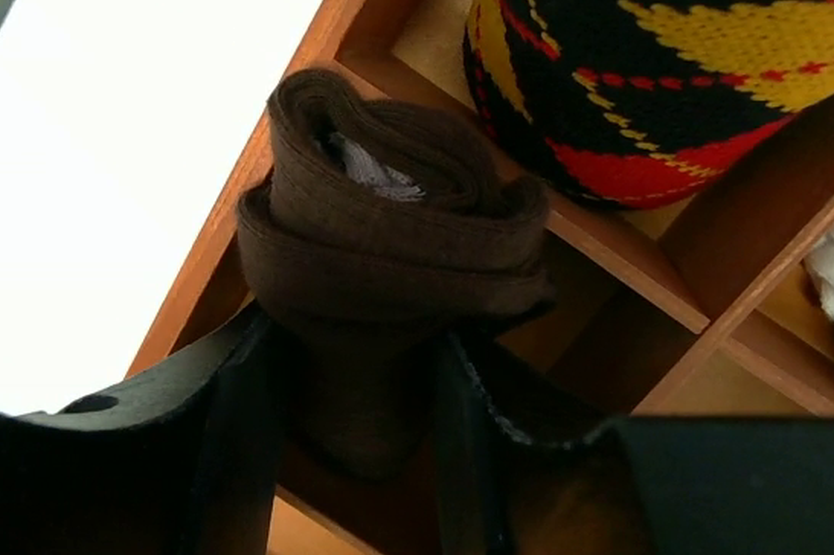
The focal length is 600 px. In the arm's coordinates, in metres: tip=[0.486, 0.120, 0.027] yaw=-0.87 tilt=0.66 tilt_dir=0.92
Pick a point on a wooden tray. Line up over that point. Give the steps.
Wooden tray: pixel (683, 313)
Where the gripper would land: (361, 297)
Offset right in the image ≈ 0.065 m
Offset up in the image ≈ 0.015 m, after correcting for the viewing angle (in raw pixels, the point is below the landing spot)
Image right, in the arm's axes = (cos(yaw), sin(yaw)) = (cos(-0.87), sin(-0.87)) = (0.645, -0.764)
Image up, in the arm's axes = (-sin(yaw), cos(yaw)) = (0.764, 0.645)
Move = offset right × image right + offset up × image up = 0.065 × (0.645, -0.764) + 0.015 × (0.764, 0.645) = (0.053, -0.040) m
Goal = tip + move = (0.486, 0.120) + (0.053, -0.040) = (0.539, 0.080) m
Length of the move = √(0.053² + (-0.040)²) = 0.066 m
Lined up to begin with (within 0.02 m)? 0.066 ≥ 0.02, so no
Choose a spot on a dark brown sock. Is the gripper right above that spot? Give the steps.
Dark brown sock: pixel (362, 272)
Where the gripper would land: (361, 297)
Offset right in the image ≈ 0.010 m
Offset up in the image ≈ 0.023 m
Image right, in the arm's axes = (cos(yaw), sin(yaw)) = (cos(-0.87), sin(-0.87)) = (0.645, -0.764)
Image up, in the arm's axes = (-sin(yaw), cos(yaw)) = (0.764, 0.645)
Move = offset right × image right + offset up × image up = 0.010 × (0.645, -0.764) + 0.023 × (0.764, 0.645) = (0.024, 0.007) m
Goal = tip + move = (0.486, 0.120) + (0.024, 0.007) = (0.510, 0.127) m
Length of the move = √(0.024² + 0.007²) = 0.025 m
Lined up (within 0.02 m)? 0.025 ≥ 0.02, so no
